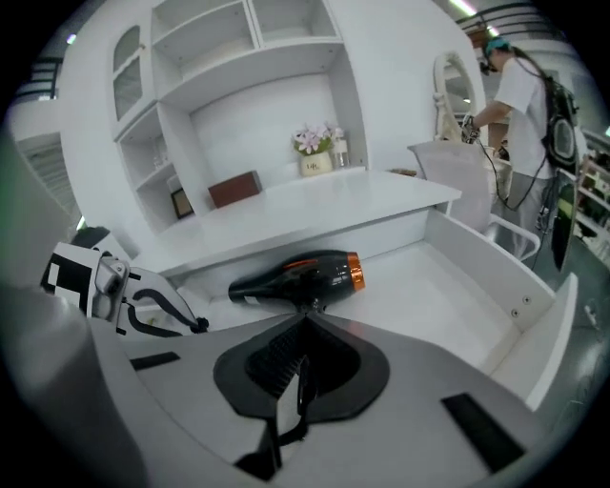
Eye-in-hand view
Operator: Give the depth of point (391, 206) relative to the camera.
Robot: 19.6 centimeters
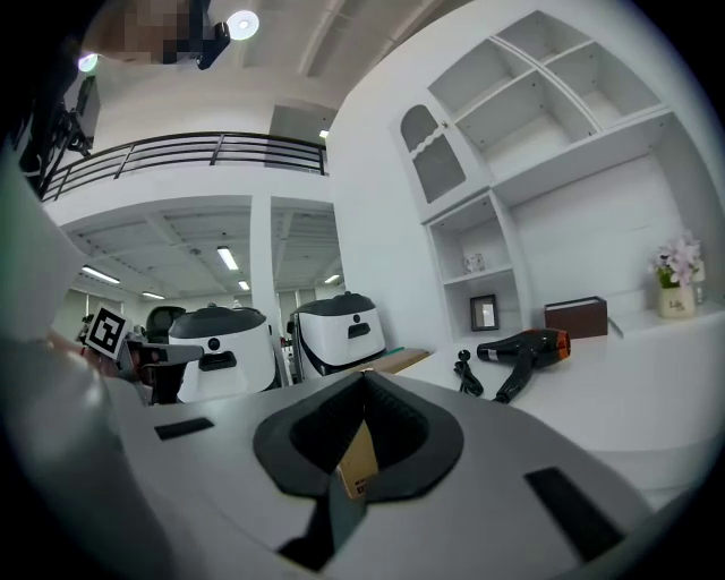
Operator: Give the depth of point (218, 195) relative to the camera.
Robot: 133.1 centimeters
